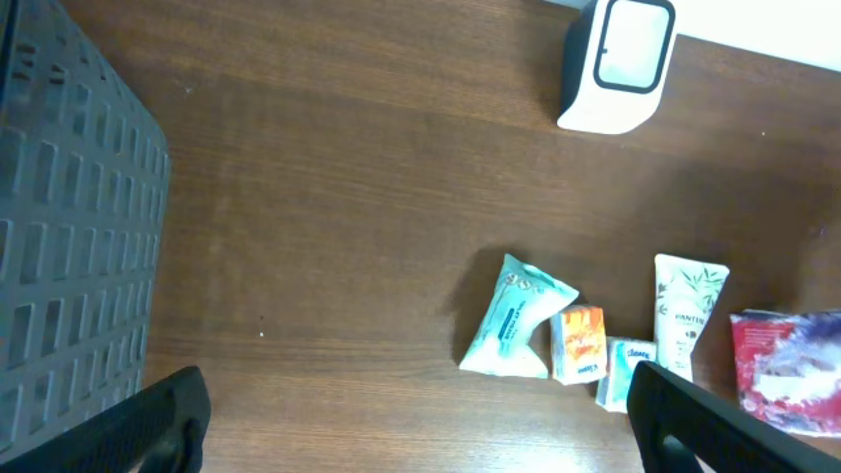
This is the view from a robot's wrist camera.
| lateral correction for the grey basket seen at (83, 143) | left |
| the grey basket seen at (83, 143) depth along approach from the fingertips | 148 mm |
